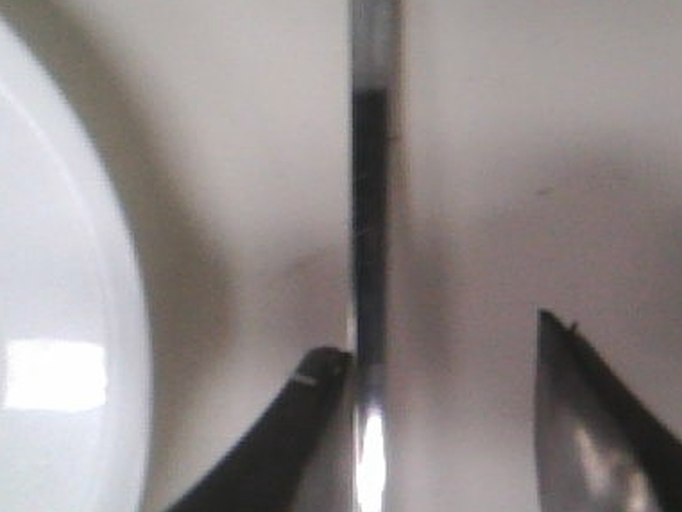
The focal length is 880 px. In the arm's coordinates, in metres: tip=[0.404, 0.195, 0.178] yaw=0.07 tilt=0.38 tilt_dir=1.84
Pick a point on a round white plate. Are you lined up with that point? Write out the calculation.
Round white plate: pixel (8, 349)
Spot straight below the gripper: (477, 336)
Offset right in the picture ≈ -0.088 m
Offset up in the picture ≈ 0.000 m
Picture right, in the arm's axes = (cos(yaw), sin(yaw)) = (cos(0.07), sin(0.07)) = (0.998, 0.070)
Picture up, in the arm's axes = (-sin(yaw), cos(yaw)) = (-0.070, 0.998)
Move = offset right × picture right + offset up × picture up = -0.088 × (0.998, 0.070) + 0.000 × (-0.070, 0.998) = (-0.088, -0.006) m
Target = tip + move = (0.404, 0.195) + (-0.088, -0.006) = (0.316, 0.189) m
Distance to move = √((-0.088)² + (-0.006)²) = 0.088 m
Lined up (within 0.02 m)? 0.088 ≥ 0.02, so no
